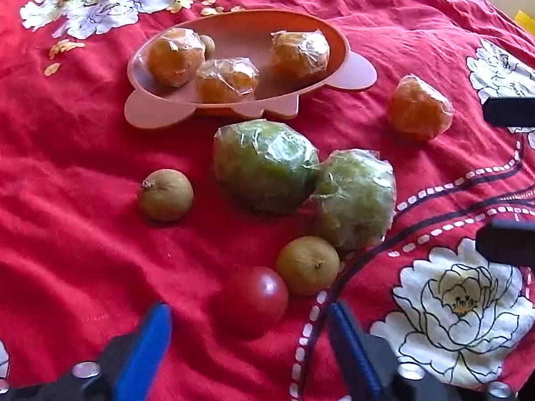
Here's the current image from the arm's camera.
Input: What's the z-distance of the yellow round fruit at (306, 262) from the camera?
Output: 13.3 centimetres
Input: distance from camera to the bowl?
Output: 23.2 centimetres
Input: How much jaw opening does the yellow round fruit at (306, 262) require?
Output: 2.5 centimetres
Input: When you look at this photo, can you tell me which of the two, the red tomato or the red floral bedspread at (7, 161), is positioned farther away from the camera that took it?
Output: the red floral bedspread
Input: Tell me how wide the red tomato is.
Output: 2.7 centimetres
